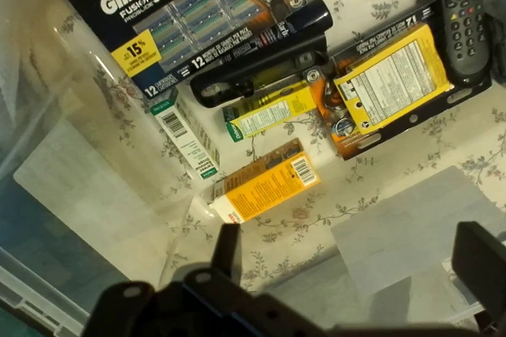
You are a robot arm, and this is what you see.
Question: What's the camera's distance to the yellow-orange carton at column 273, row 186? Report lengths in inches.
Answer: Somewhere near 19.7 inches.

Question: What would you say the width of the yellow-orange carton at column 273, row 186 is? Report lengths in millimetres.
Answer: I'd put it at 63 millimetres.

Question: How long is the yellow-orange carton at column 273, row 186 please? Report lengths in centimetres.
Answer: close to 13.4 centimetres

